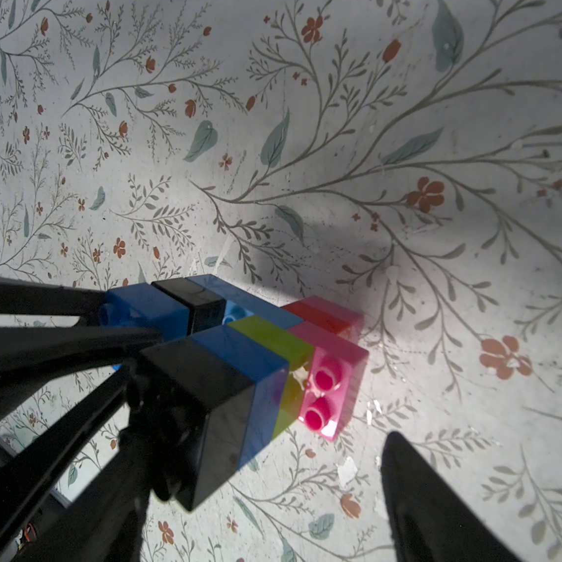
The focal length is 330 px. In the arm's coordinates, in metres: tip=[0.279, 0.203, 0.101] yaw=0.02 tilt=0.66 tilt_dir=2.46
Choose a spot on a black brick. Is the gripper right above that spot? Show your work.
Black brick: pixel (198, 379)
Spot straight below the gripper: (322, 399)
Error right in the image ≈ -0.015 m
Error up in the image ≈ 0.021 m
Image right, in the arm's axes = (cos(yaw), sin(yaw)) = (cos(0.02), sin(0.02)) = (1.000, 0.020)
Image up, in the arm's axes = (-sin(yaw), cos(yaw)) = (-0.020, 1.000)
Move = error right · image right + error up · image up = -0.015 · (1.000, 0.020) + 0.021 · (-0.020, 1.000) = (-0.015, 0.021) m
New position = tip + move = (0.279, 0.203) + (-0.015, 0.021) = (0.264, 0.224) m
Distance to move = √((-0.015)² + 0.021²) = 0.026 m
Lined up (within 0.02 m)? 0.026 ≥ 0.02, so no
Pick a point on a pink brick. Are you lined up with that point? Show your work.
Pink brick: pixel (331, 379)
Spot straight below the gripper: (322, 399)
Error right in the image ≈ 0.003 m
Error up in the image ≈ 0.008 m
Image right, in the arm's axes = (cos(yaw), sin(yaw)) = (cos(0.02), sin(0.02)) = (1.000, 0.020)
Image up, in the arm's axes = (-sin(yaw), cos(yaw)) = (-0.020, 1.000)
Move = error right · image right + error up · image up = 0.003 · (1.000, 0.020) + 0.008 · (-0.020, 1.000) = (0.003, 0.008) m
New position = tip + move = (0.279, 0.203) + (0.003, 0.008) = (0.282, 0.211) m
Distance to move = √(0.003² + 0.008²) = 0.009 m
Lined up (within 0.02 m)? 0.009 < 0.02, so yes
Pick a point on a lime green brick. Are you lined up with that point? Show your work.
Lime green brick: pixel (275, 339)
Spot straight below the gripper: (322, 399)
Error right in the image ≈ -0.015 m
Error up in the image ≈ 0.021 m
Image right, in the arm's axes = (cos(yaw), sin(yaw)) = (cos(0.02), sin(0.02)) = (1.000, 0.020)
Image up, in the arm's axes = (-sin(yaw), cos(yaw)) = (-0.020, 1.000)
Move = error right · image right + error up · image up = -0.015 · (1.000, 0.020) + 0.021 · (-0.020, 1.000) = (-0.015, 0.021) m
New position = tip + move = (0.279, 0.203) + (-0.015, 0.021) = (0.264, 0.224) m
Distance to move = √((-0.015)² + 0.021²) = 0.026 m
Lined up (within 0.02 m)? 0.026 ≥ 0.02, so no
